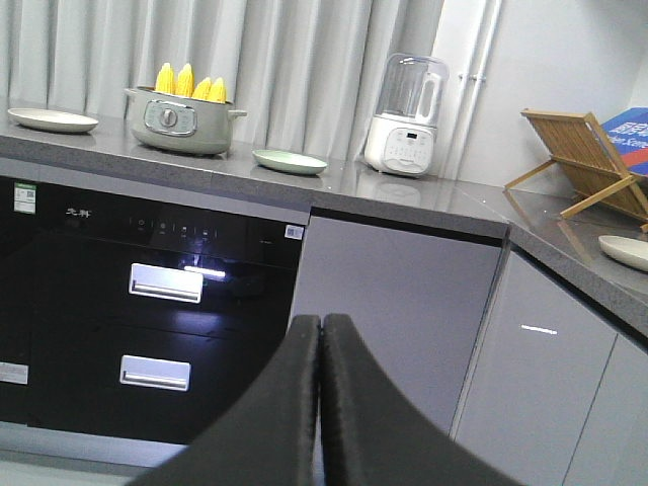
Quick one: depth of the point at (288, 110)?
170.5 cm.

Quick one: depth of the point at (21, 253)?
114.0 cm.

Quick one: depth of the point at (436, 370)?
125.8 cm.

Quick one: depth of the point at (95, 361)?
121.0 cm.

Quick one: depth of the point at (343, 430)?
7.4 cm.

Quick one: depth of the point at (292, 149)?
172.0 cm.

